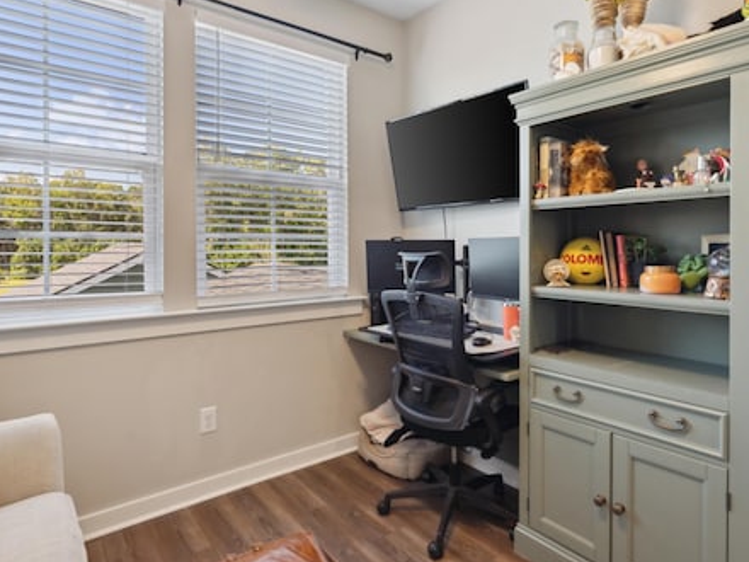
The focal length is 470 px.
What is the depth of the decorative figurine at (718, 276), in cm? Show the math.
Endpoints: (720, 247), (717, 299)
Actual span ≈ 16.7 cm
Span in pixels = √((720 - 717)² + (299 - 247)²) = 52 px
Depth = focal length · actual span / span in pixels = 470 · 16.7 / 52 = 150.9 cm
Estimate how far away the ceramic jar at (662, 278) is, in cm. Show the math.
Endpoints: (639, 280), (681, 280)
Actual span ≈ 14.6 cm
Span in pixels = 681 - 639 = 42 px
Depth = focal length · actual span / span in pixels = 470 · 14.6 / 42 = 163.4 cm
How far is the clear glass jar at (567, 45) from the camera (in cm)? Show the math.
Endpoints: (567, 19), (567, 76)
Actual span ≈ 22.8 cm
Span in pixels = 76 - 19 = 57 px
Depth = focal length · actual span / span in pixels = 470 · 22.8 / 57 = 188.0 cm
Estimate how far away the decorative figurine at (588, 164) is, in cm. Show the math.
Endpoints: (591, 139), (591, 194)
Actual span ≈ 21.7 cm
Span in pixels = 194 - 139 = 55 px
Depth = focal length · actual span / span in pixels = 470 · 21.7 / 55 = 185.4 cm
